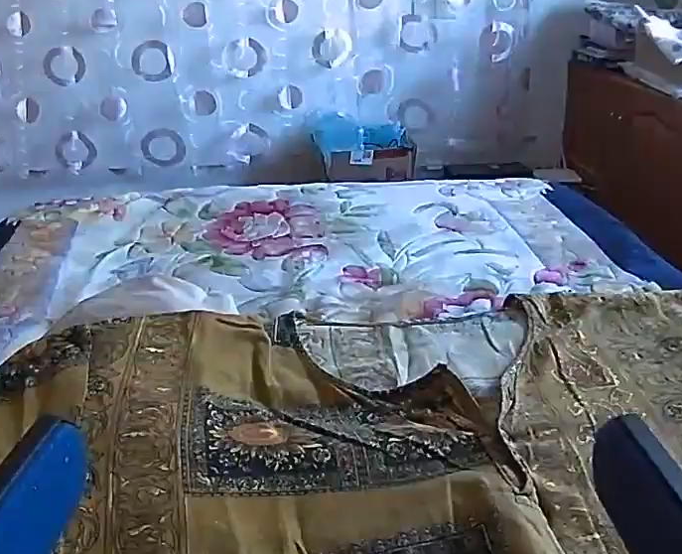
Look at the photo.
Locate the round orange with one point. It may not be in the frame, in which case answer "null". null
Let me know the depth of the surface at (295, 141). Roughly 2.13 metres
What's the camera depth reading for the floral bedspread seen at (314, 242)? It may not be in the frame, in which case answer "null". Roughly 1.24 metres
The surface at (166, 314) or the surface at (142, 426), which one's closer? The surface at (142, 426)
